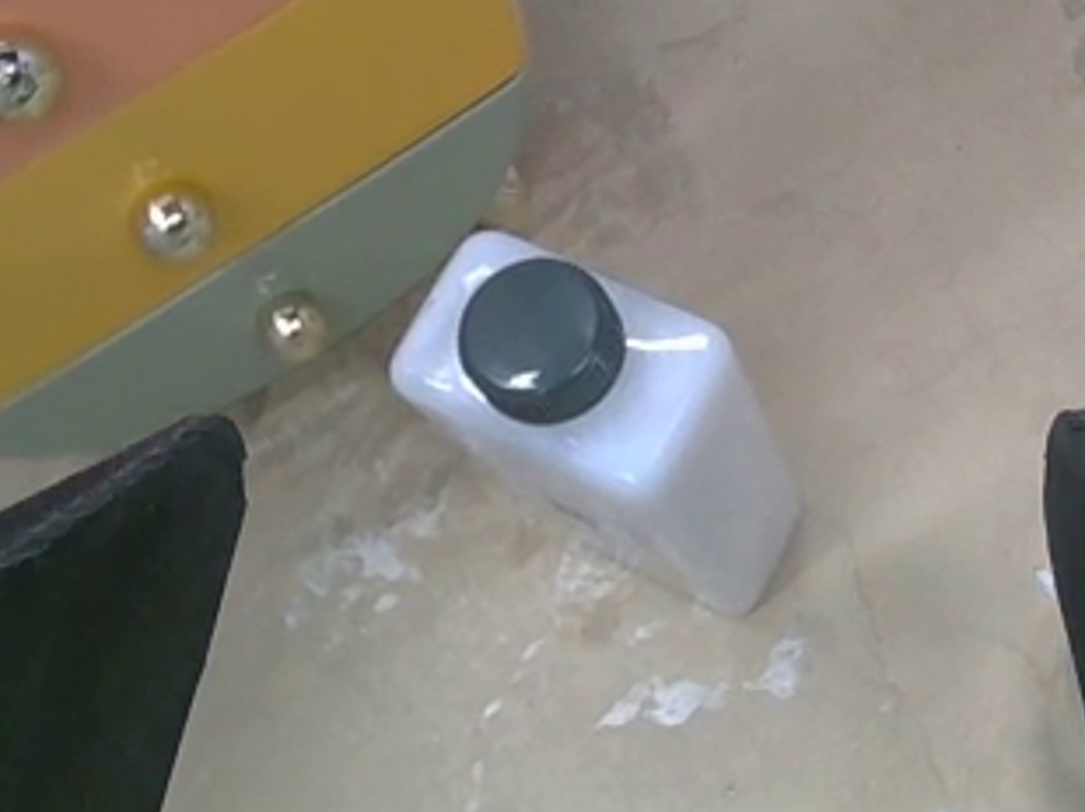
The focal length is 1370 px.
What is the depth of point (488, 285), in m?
0.30
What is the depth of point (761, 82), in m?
0.53
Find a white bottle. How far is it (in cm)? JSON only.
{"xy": [607, 400], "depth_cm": 30.5}
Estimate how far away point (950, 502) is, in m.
0.45
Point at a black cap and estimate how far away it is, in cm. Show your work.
Position in the image: (544, 330)
Edges: (483, 282), (600, 398)
Size in the image = sqrt((600 - 483)^2 + (398 - 282)^2) = 165 px
Physical size ≈ 3.7 cm
Distance = focal length * physical size / size in the image = 1370 * 3.7 / 165 = 30.7 cm
